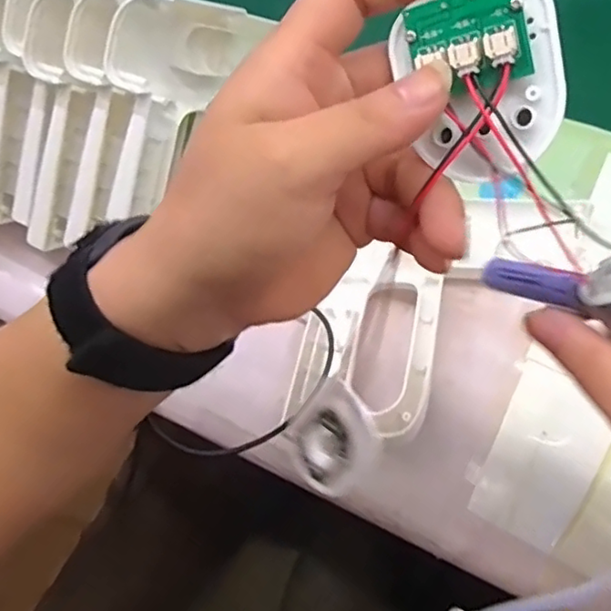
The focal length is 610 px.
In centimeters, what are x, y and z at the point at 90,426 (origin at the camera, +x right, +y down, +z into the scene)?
(-7.9, 4.4, 25.2)

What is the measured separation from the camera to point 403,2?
17.3 cm

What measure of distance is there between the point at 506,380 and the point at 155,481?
0.51 meters

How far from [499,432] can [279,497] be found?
1.219ft

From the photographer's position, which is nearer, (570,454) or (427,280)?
(570,454)

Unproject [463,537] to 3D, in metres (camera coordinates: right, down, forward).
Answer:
(0.095, 0.134, 0.368)

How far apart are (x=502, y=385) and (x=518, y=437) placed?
0.04 metres

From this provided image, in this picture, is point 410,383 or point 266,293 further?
point 410,383

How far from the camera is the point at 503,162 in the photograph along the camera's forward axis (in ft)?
0.55

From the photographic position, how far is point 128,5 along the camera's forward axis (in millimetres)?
373

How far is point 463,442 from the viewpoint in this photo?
1.254 feet

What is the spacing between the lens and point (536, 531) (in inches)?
14.13

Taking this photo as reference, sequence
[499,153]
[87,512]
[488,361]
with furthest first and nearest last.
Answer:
[87,512]
[488,361]
[499,153]

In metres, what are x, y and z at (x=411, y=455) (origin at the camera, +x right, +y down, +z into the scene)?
(0.067, 0.090, 0.380)

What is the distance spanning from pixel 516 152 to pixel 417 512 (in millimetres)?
266

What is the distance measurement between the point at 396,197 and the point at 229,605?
18.56 inches

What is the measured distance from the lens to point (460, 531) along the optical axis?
369mm

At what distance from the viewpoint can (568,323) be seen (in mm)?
194

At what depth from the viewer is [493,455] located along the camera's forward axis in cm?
37.7

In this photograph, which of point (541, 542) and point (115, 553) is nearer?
point (541, 542)

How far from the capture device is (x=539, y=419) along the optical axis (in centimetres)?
38.4

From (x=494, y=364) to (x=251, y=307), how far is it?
0.26 meters

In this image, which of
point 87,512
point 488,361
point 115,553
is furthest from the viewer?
point 115,553
